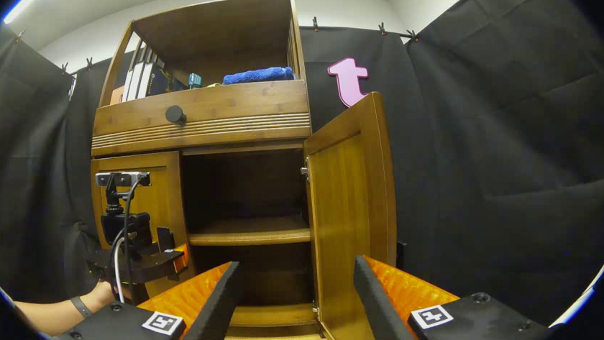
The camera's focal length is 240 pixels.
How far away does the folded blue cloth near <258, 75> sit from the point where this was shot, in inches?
19.9 in
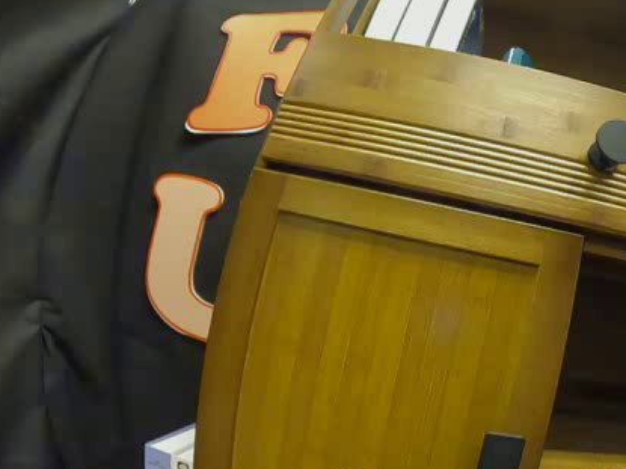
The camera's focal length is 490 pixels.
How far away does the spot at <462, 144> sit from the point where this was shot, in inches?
14.3 in
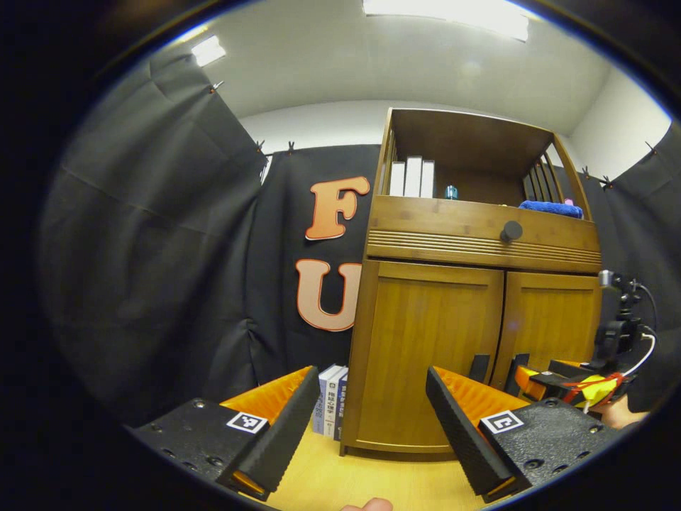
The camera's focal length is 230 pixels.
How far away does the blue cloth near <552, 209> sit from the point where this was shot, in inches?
13.4 in
